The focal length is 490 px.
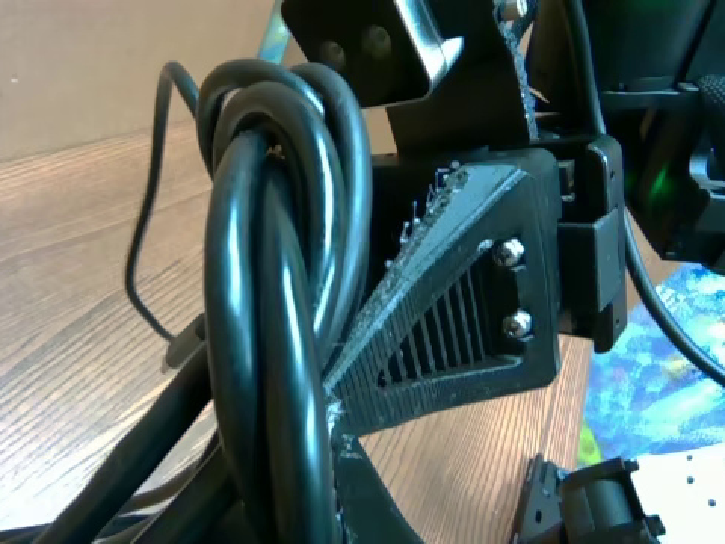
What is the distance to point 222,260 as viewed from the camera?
61mm

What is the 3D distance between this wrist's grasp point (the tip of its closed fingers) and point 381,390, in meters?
0.021

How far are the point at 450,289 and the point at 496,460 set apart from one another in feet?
1.741

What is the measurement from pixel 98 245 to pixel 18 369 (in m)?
0.186

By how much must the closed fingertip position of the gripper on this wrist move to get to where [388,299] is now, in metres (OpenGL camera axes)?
(0.014, 0.028, -0.015)

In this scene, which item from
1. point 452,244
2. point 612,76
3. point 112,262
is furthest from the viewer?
point 112,262

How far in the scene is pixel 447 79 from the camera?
15.1 centimetres

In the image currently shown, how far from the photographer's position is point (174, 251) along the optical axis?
60.4cm

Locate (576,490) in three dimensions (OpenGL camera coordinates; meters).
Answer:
(0.173, -0.178, -0.411)

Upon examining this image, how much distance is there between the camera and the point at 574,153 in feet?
0.459

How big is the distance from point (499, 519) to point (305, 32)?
0.531 meters

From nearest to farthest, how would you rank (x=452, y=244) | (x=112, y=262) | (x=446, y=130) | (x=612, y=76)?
1. (x=452, y=244)
2. (x=446, y=130)
3. (x=612, y=76)
4. (x=112, y=262)

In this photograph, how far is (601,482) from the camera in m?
0.402

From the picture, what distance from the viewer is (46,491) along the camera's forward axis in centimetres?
35.7

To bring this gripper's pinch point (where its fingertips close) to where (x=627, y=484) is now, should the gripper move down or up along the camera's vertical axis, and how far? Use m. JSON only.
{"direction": "down", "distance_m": 0.130}

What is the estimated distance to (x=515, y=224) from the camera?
0.407 feet

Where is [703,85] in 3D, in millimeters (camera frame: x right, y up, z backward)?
(124, 68, -188)

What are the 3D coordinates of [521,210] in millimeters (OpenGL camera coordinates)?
(39, 15, -124)

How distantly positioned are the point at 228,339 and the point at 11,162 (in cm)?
70.2

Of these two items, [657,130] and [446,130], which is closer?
[446,130]

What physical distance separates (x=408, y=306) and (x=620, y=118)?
5.52 inches

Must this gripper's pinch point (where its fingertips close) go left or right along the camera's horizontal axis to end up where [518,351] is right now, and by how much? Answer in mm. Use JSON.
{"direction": "right", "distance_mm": 49}

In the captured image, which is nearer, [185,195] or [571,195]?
[571,195]

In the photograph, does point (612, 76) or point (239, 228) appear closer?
point (239, 228)

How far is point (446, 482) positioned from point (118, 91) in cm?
67.5

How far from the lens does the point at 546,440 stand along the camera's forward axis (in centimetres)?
64.8

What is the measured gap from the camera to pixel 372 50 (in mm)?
140
